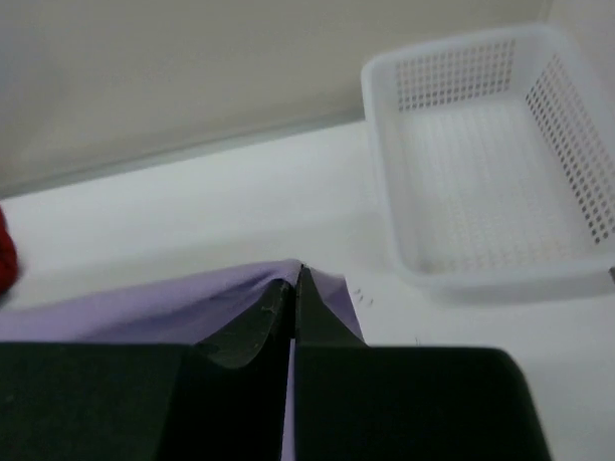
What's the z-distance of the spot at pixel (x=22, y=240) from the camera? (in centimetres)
About 67.9 cm from the camera.
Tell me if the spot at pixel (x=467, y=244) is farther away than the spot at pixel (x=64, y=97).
no
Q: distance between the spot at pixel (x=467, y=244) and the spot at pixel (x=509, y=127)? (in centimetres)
Roughly 19.8 cm in a straight line.
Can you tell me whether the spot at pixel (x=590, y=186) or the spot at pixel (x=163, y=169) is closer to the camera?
The spot at pixel (x=590, y=186), it seems.
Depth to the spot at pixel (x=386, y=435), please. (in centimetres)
Around 3.0 cm.
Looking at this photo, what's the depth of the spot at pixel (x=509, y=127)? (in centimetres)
Roughly 56.0 cm.
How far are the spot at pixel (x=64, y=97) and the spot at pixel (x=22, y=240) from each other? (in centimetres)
It's about 26.4 cm.
